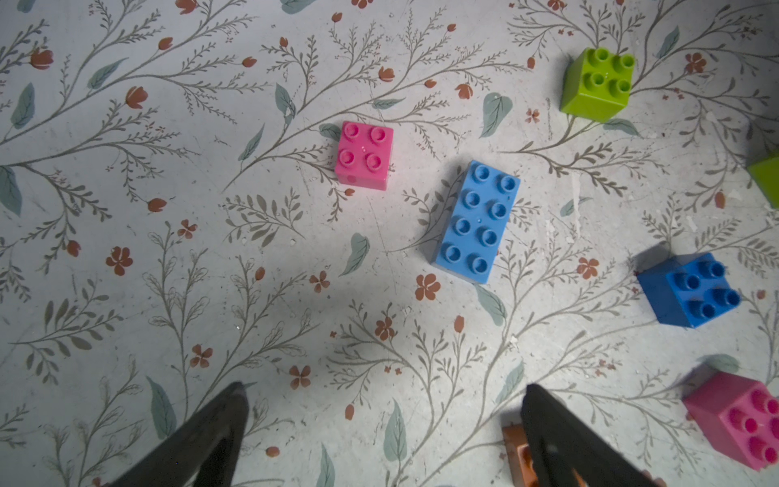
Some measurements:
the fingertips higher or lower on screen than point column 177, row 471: higher
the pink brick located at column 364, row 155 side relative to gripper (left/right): left
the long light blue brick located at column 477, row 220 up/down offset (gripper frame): up: 1.1 inches
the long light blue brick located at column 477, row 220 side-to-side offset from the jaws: right: 2.0 inches
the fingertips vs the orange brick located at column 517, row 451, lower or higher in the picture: higher
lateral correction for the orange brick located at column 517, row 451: right
